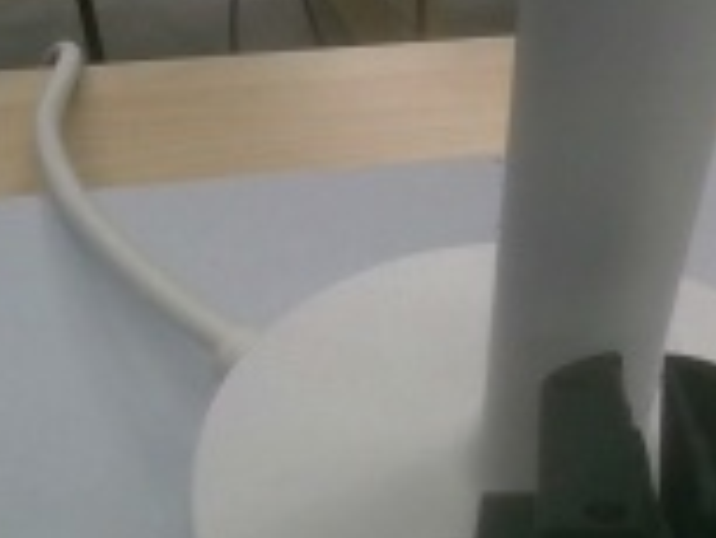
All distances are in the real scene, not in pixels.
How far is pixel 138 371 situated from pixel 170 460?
2.4cm

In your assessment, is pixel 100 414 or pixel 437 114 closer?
pixel 100 414

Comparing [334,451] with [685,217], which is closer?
[685,217]

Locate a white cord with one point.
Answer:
(95, 222)

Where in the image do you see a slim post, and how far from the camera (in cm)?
[615,123], 9.8 cm

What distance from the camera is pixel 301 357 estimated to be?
15.9 cm

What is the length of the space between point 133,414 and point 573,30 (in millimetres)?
125

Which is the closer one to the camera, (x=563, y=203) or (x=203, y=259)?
(x=563, y=203)

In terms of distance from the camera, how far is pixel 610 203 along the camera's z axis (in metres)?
0.103

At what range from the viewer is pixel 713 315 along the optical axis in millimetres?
163

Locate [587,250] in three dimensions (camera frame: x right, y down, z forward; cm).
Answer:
(2.5, -0.2, 10.7)

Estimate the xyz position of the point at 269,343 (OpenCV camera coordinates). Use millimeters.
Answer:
(-13, 12, 162)

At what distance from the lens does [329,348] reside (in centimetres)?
16.0

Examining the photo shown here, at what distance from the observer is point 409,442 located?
5.66 inches

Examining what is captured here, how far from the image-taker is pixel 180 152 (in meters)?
0.299

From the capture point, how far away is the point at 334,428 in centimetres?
14.7

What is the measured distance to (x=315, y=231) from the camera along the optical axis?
234mm

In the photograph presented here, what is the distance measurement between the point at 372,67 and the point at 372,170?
90 mm
